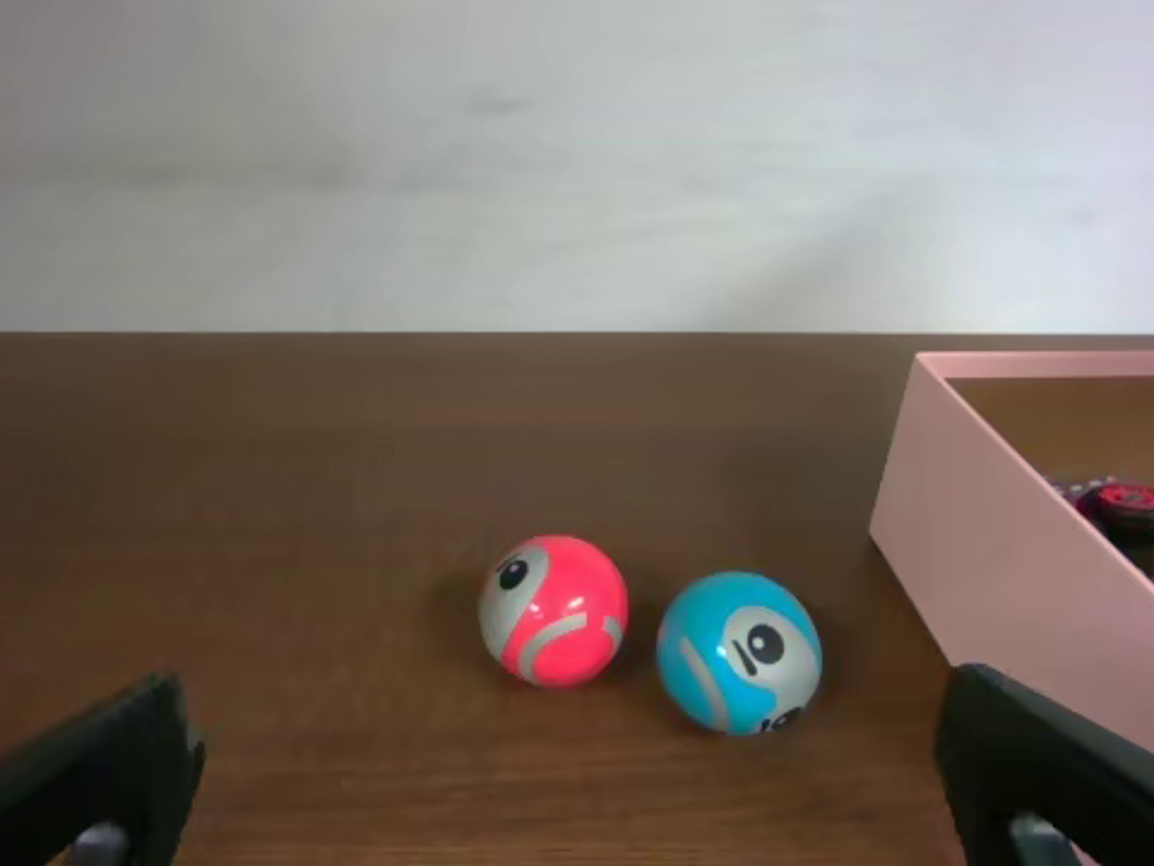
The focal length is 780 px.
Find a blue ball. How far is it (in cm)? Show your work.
Position in the image: (741, 650)
Endpoints: (657, 654), (821, 654)
Span in pixels = 821 − 657 = 164 px
Real span ≈ 5.7 cm
Depth = focal length × real span / span in pixels = 780 × 5.7 / 164 = 27.1 cm
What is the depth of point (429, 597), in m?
0.357
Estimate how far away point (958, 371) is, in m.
0.351
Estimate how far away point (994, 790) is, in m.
0.084
